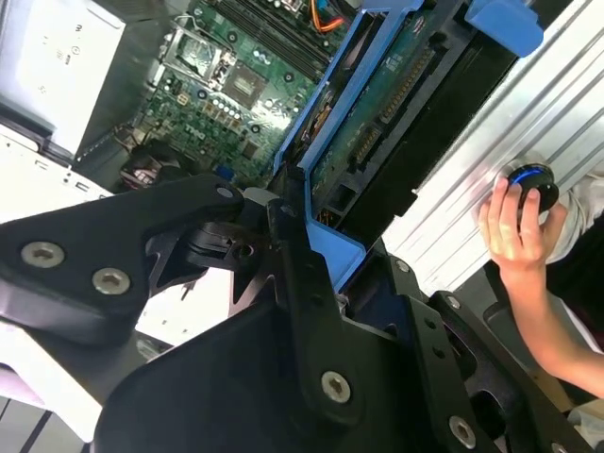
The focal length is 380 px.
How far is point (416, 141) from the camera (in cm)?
11.0
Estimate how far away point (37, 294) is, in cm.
6.0
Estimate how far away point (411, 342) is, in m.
0.09
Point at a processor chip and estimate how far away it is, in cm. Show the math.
Location: (243, 87)
Edges: (229, 75), (260, 96)
Size in the image = √((260 − 229)² + (96 − 75)²) = 37 px
Physical size ≈ 4.1 cm
Distance from the camera = focal length × physical size / size in the image = 380 × 4.1 / 37 = 42.1 cm
